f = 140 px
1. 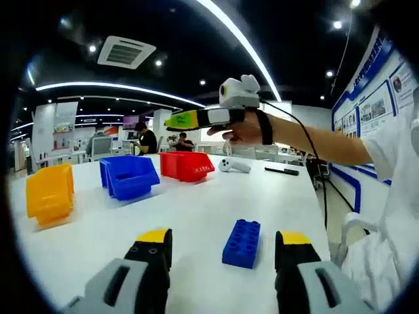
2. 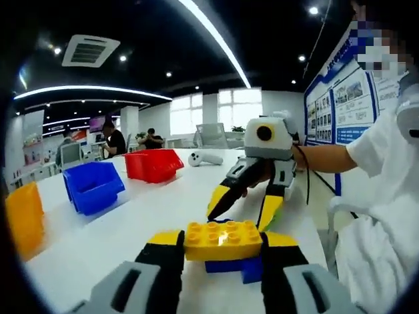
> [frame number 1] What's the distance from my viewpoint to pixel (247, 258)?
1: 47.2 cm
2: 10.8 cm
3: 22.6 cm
2
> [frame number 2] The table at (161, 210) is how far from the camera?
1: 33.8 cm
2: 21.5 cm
2
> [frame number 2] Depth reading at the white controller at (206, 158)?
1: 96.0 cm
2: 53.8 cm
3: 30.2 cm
2
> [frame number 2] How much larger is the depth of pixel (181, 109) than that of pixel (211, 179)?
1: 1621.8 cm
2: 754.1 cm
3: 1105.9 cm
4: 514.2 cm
4
